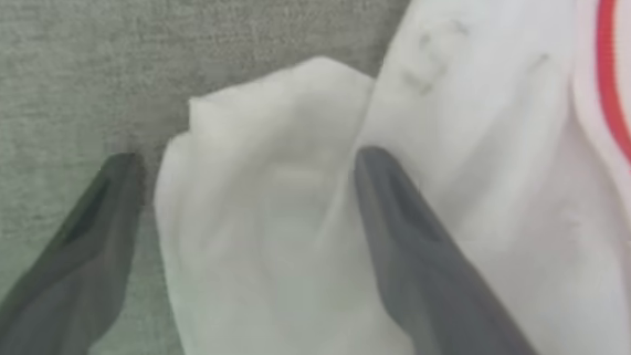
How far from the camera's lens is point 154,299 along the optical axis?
0.110m

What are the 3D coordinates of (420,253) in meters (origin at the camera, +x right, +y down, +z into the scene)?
(0.014, 0.010, 0.078)

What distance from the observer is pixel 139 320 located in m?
0.110

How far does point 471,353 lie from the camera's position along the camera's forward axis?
6.8 centimetres

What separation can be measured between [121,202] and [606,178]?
8.7 cm

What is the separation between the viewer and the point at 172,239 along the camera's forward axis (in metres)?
0.105

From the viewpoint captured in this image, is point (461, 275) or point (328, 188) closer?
point (461, 275)

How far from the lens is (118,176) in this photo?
0.091 meters

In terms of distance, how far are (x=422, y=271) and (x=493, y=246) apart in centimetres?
3.1

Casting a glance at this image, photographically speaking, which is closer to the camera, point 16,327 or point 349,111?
point 16,327

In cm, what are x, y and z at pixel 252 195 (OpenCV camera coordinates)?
(-1.2, 0.3, 10.4)

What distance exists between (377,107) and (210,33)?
3.5 centimetres

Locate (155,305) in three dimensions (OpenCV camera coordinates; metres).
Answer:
(-0.032, 0.026, 0.110)

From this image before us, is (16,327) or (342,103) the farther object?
(342,103)

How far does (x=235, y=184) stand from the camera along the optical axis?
0.103 metres

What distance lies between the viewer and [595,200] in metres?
0.104

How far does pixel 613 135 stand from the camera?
0.103 m

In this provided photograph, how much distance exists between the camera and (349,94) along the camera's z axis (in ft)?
0.344

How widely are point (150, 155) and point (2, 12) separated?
0.124 feet

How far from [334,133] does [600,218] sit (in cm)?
5.1

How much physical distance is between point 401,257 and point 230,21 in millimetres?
54
